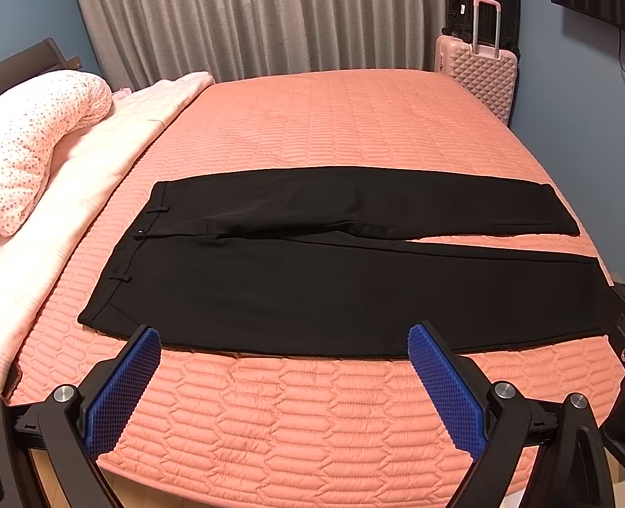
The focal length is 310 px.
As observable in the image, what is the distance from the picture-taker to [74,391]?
0.060 m

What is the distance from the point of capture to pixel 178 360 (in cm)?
34.5

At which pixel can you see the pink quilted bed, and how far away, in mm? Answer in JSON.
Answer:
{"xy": [334, 122], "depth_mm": 774}

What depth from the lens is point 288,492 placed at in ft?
0.784

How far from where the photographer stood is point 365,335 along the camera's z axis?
353 mm

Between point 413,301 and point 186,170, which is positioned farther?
point 186,170

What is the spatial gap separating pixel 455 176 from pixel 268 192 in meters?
0.373

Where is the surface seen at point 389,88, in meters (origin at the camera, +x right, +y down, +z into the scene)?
(0.289, -0.587, 0.966)

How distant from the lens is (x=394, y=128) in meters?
0.731

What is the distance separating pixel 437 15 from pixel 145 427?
1.941 m

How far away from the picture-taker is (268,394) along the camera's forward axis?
315mm

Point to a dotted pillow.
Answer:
(22, 146)

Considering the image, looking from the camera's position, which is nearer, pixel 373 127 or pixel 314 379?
pixel 314 379

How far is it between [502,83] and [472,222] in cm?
125.6

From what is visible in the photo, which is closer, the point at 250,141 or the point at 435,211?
the point at 435,211

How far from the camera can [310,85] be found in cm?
103.0

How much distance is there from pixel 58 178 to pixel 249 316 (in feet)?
2.560

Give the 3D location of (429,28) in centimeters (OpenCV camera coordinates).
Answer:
(67.5, -120.6, 125.4)

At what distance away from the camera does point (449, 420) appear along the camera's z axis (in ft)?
0.251
